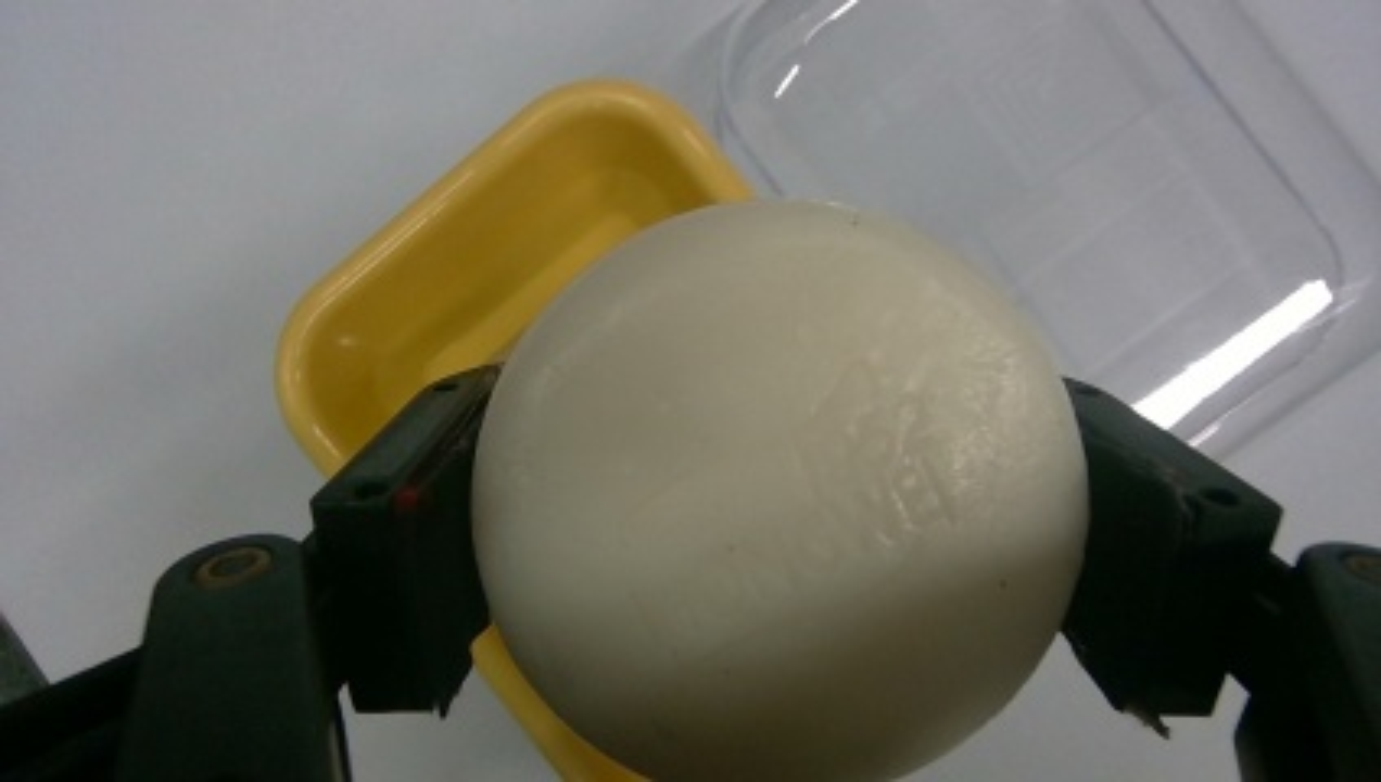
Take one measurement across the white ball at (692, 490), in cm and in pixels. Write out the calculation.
True span: about 6.3 cm
Opposite edges: (477, 490), (1086, 490)
Span in pixels = 1086 - 477 = 609 px
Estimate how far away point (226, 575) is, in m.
0.065
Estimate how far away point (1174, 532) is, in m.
0.067
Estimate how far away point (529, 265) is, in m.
0.150
